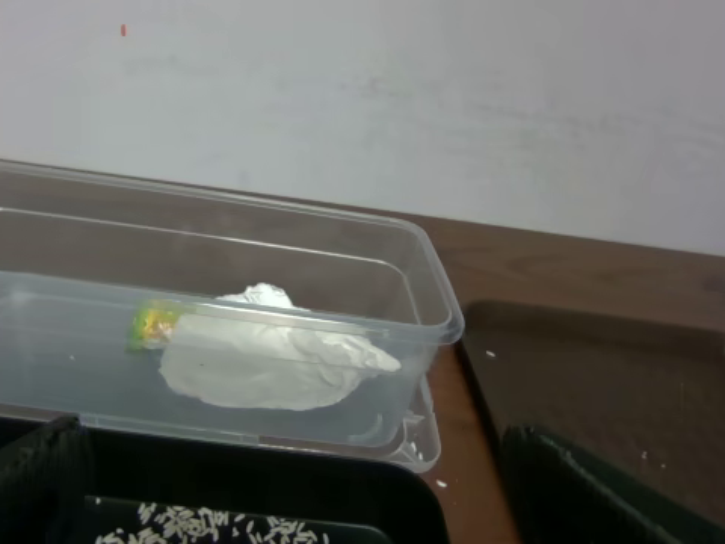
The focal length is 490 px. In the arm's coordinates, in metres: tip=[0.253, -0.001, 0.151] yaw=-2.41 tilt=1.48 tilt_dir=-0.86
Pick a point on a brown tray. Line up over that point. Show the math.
Brown tray: pixel (653, 392)
Where the gripper would land: below the image
Error right in the image ≈ 0.307 m
Error up in the image ≈ 0.213 m
Image right, in the arm's axes = (cos(yaw), sin(yaw)) = (cos(-2.41), sin(-2.41)) = (-0.744, -0.668)
Image up, in the arm's axes = (-sin(yaw), cos(yaw)) = (0.668, -0.744)
Move = error right · image right + error up · image up = 0.307 · (-0.744, -0.668) + 0.213 · (0.668, -0.744) = (-0.086, -0.364) m
Goal = tip + move = (0.253, -0.001) + (-0.086, -0.364) = (0.167, -0.365) m
Length of the move = √((-0.086)² + (-0.364)²) = 0.374 m
Lined up before moving (within 0.02 m)? 0.374 ≥ 0.02, so no
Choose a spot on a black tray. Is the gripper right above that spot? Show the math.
Black tray: pixel (364, 500)
Where the gripper would land: below the image
Error right in the image ≈ 0.057 m
Error up in the image ≈ 0.087 m
Image right, in the arm's axes = (cos(yaw), sin(yaw)) = (cos(-2.41), sin(-2.41)) = (-0.744, -0.668)
Image up, in the arm's axes = (-sin(yaw), cos(yaw)) = (0.668, -0.744)
Move = error right · image right + error up · image up = 0.057 · (-0.744, -0.668) + 0.087 · (0.668, -0.744) = (0.016, -0.103) m
Goal = tip + move = (0.253, -0.001) + (0.016, -0.103) = (0.269, -0.104) m
Length of the move = √(0.016² + (-0.103)²) = 0.104 m
Lined up (within 0.02 m)? 0.104 ≥ 0.02, so no
